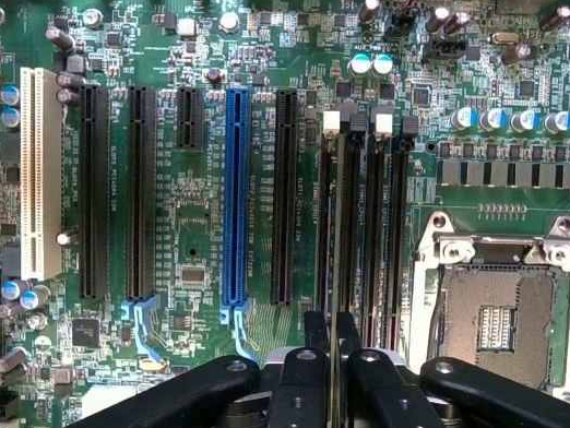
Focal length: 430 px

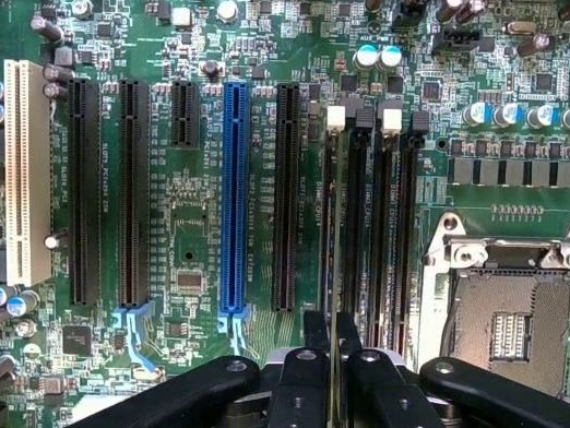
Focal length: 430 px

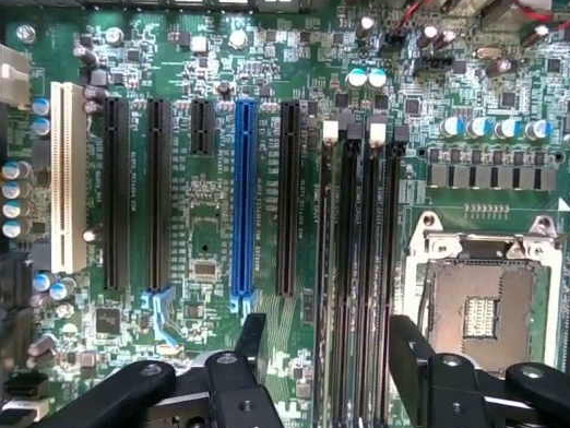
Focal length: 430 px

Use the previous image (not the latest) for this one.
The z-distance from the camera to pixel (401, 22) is 0.165 meters.
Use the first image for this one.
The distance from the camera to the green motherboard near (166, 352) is 0.195 meters.
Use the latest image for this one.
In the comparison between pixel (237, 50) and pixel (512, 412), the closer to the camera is pixel (512, 412).
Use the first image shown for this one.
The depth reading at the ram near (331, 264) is 0.187 meters.
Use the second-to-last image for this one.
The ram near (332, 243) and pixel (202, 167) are 0.062 meters apart.
